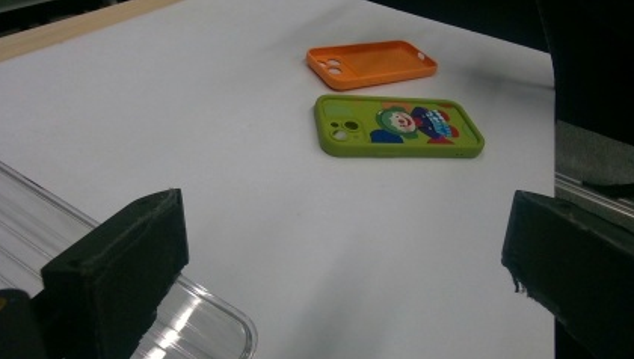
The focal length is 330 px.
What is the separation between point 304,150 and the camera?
0.903 ft

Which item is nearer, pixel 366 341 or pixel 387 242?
pixel 366 341

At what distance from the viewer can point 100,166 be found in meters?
0.24

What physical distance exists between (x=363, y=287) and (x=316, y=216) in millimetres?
58

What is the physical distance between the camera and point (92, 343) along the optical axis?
5.5cm

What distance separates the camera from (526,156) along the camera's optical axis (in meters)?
0.31

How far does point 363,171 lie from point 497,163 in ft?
0.43

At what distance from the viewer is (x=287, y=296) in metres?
0.19

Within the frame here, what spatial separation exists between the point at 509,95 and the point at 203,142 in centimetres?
34.9

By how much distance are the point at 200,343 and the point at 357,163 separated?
17.2cm

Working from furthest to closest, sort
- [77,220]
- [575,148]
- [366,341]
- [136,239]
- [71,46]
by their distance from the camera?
1. [575,148]
2. [71,46]
3. [77,220]
4. [366,341]
5. [136,239]

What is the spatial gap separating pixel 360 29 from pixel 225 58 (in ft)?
0.67

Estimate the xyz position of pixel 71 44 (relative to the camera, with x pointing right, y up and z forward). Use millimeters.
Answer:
(-259, 143, 342)

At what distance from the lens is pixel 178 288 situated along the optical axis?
0.18 metres

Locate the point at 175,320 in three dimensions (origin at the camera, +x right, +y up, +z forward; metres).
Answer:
(-0.075, -0.075, 0.172)

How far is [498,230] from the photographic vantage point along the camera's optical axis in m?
0.24

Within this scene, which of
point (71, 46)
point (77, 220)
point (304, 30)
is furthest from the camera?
point (304, 30)

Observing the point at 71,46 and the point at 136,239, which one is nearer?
the point at 136,239

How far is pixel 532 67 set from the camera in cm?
45.1

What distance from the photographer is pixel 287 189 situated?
0.24 metres

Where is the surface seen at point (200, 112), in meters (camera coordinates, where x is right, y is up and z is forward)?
(-0.105, 0.060, 0.292)

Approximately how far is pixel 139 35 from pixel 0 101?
15.6 cm
